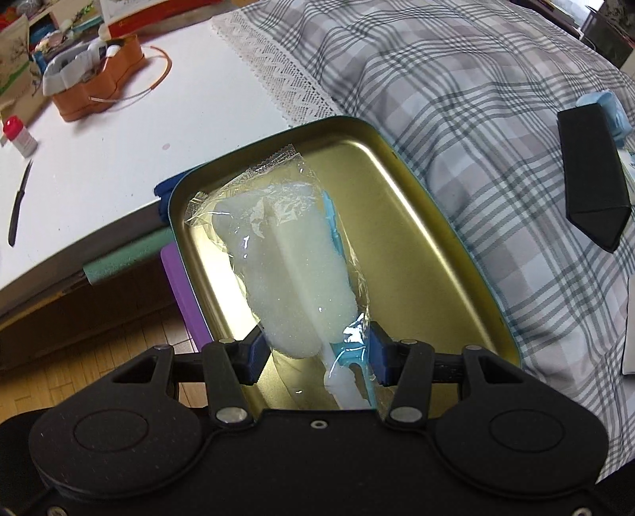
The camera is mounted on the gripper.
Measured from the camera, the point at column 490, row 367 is 0.081 m away.
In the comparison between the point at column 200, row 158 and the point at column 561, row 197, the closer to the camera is the point at column 561, row 197.
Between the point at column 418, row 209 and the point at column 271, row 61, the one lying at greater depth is the point at column 271, row 61.
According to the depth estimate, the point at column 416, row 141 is 0.244 m from the camera.
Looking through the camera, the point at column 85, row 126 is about 0.305 m away.
